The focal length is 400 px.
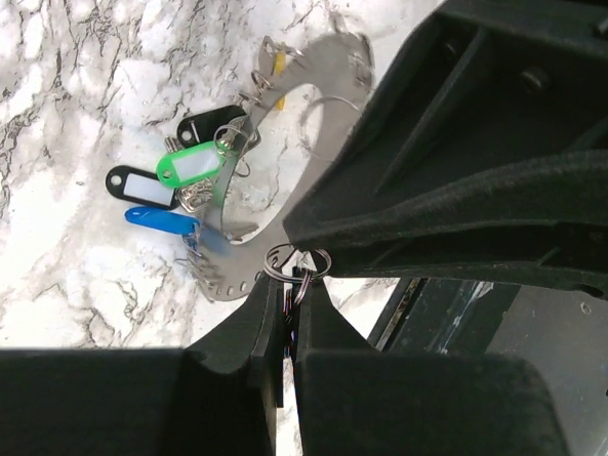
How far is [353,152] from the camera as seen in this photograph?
12.2 centimetres

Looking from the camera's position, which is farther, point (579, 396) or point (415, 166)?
point (579, 396)

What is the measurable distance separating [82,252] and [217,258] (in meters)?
0.09

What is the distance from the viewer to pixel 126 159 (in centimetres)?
25.8

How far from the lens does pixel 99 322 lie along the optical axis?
27.7 centimetres

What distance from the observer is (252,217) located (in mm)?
299

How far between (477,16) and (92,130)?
0.23 meters

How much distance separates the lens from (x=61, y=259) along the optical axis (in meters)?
0.26

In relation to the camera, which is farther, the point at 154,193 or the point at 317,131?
the point at 317,131

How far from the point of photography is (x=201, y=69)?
26.2cm

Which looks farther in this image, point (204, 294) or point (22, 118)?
point (204, 294)

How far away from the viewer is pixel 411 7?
30.8 cm

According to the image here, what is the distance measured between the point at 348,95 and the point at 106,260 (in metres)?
0.21

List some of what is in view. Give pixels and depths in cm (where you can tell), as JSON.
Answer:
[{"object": "keyring", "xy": [306, 278]}, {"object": "green tag", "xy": [192, 166], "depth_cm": 26.1}, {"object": "blue tag", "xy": [161, 219], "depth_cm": 27.0}]

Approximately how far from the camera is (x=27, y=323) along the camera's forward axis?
10.22 inches

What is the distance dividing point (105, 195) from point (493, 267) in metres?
0.24

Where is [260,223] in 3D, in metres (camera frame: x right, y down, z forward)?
(-0.032, -0.003, 0.302)

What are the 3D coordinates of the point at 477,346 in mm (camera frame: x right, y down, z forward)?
(189, 130, 431)
